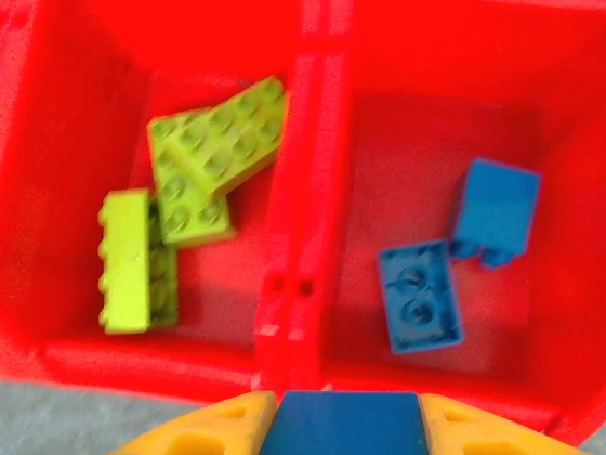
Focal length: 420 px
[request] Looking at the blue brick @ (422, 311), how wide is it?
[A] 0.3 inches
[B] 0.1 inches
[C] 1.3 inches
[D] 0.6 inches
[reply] [C]
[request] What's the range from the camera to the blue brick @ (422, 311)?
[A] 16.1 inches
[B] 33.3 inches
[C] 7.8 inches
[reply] [C]
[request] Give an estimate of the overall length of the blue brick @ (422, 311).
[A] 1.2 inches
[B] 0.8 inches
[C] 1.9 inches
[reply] [C]
